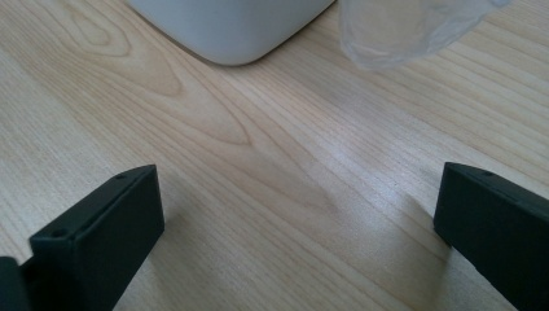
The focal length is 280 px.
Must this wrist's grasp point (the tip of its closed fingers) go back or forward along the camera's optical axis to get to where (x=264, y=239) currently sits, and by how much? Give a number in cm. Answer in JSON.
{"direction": "back", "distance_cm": 1.9}

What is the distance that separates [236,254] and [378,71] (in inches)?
3.88

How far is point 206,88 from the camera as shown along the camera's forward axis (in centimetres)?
12.2

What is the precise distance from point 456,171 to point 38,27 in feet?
0.630

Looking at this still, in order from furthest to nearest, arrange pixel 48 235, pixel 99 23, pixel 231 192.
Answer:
pixel 99 23 > pixel 231 192 > pixel 48 235

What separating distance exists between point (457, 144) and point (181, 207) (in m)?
0.108

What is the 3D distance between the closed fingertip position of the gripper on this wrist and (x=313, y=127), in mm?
19

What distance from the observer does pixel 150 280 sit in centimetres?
8.8

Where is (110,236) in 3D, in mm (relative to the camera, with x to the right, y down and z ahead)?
(-35, 17, 60)

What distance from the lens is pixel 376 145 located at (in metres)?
0.110

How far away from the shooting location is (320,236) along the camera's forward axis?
94mm

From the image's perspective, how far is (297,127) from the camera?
11.3 centimetres

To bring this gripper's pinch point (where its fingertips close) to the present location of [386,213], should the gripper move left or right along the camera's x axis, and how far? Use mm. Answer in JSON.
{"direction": "right", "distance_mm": 30}

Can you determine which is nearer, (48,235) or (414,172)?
(48,235)

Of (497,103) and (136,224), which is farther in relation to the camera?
(497,103)

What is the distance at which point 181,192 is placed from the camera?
3.98 inches

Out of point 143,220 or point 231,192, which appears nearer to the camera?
point 143,220

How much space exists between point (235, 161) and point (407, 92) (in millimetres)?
80

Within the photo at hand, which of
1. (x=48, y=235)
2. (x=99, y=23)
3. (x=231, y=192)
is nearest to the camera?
(x=48, y=235)

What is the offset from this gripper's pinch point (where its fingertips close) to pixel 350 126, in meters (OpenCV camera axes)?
(0.022, -0.018, 0.001)

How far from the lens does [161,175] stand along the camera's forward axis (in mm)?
104

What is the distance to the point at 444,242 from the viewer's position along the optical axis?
93 mm

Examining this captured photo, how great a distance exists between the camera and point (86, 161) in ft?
0.350

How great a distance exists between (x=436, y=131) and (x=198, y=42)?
0.339 ft

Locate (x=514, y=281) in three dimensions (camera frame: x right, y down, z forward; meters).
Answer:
(0.053, 0.028, 0.061)

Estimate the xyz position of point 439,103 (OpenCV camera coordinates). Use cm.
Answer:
(7.0, -2.2, 11.9)

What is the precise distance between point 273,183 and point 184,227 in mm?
34
